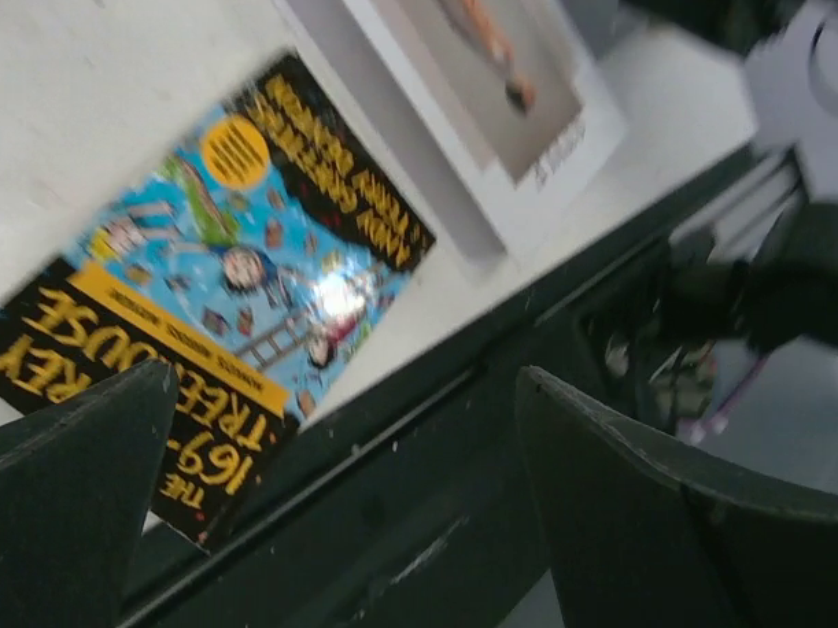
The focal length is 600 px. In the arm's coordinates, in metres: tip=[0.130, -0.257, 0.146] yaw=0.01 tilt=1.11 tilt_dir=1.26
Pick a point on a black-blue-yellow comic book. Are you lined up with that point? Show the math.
Black-blue-yellow comic book: at (235, 270)
Going straight down, the gripper lands at: (198, 379)
Error right in the picture ≈ 0.014 m
Error up in the picture ≈ 0.049 m
Picture right, in the arm's axes = (cos(yaw), sin(yaw)) = (cos(0.01), sin(0.01)) = (1.000, 0.010)
Picture up, in the arm's axes = (-sin(yaw), cos(yaw)) = (-0.010, 1.000)
Move = error right × picture right + error up × picture up = 0.014 × (1.000, 0.010) + 0.049 × (-0.010, 1.000) = (0.014, 0.049) m
New position = tip + move = (0.130, -0.257) + (0.014, 0.049) = (0.144, -0.208) m
Distance to move = √(0.014² + 0.049²) = 0.051 m
Lined up (within 0.02 m)? 0.051 ≥ 0.02, so no
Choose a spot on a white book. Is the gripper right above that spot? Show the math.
White book: at (473, 34)
Going straight down, the gripper lands at: (198, 379)
Error right in the picture ≈ 0.136 m
Error up in the picture ≈ 0.192 m
Picture right, in the arm's axes = (cos(yaw), sin(yaw)) = (cos(0.01), sin(0.01)) = (1.000, 0.010)
Picture up, in the arm's axes = (-sin(yaw), cos(yaw)) = (-0.010, 1.000)
Move = error right × picture right + error up × picture up = 0.136 × (1.000, 0.010) + 0.192 × (-0.010, 1.000) = (0.134, 0.193) m
New position = tip + move = (0.130, -0.257) + (0.134, 0.193) = (0.264, -0.064) m
Distance to move = √(0.134² + 0.193²) = 0.235 m
Lined up (within 0.02 m)? 0.235 ≥ 0.02, so no
